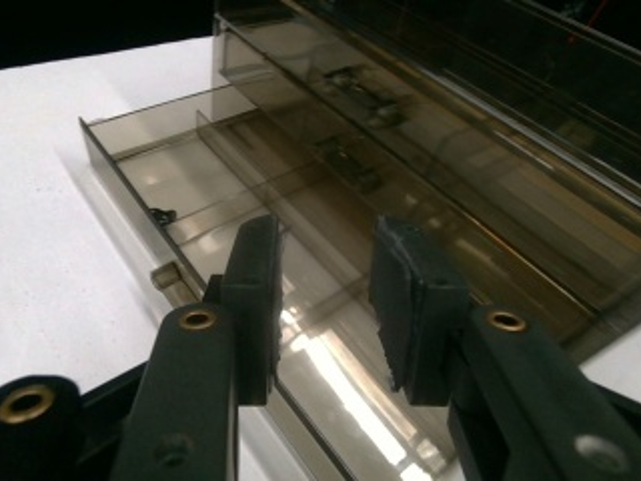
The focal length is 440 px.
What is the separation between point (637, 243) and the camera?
0.12 m

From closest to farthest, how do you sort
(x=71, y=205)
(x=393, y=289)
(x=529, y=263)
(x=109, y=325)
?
(x=393, y=289) < (x=529, y=263) < (x=109, y=325) < (x=71, y=205)

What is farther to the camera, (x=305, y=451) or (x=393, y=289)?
(x=305, y=451)

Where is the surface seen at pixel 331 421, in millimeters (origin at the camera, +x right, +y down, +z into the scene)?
(4, 71, 170)

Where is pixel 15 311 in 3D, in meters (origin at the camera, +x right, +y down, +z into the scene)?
(-0.127, 0.030, 0.171)

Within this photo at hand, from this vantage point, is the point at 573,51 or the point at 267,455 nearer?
the point at 267,455

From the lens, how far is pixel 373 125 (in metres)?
0.17

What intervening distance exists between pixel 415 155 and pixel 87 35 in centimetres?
30.6

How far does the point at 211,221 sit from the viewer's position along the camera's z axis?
0.733 ft

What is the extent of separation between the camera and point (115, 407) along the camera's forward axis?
2.47 inches

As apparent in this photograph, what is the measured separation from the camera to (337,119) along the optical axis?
18.8 centimetres

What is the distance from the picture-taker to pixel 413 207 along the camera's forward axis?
0.587ft

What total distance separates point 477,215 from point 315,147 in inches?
3.18

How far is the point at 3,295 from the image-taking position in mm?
175

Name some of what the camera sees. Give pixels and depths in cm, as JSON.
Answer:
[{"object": "drawer", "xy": [171, 169], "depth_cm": 24.4}, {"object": "handle", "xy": [171, 273], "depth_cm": 17.8}]

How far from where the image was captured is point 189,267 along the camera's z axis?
17.0 centimetres

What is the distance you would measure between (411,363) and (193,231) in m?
0.16

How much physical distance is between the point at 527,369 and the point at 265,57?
0.646ft
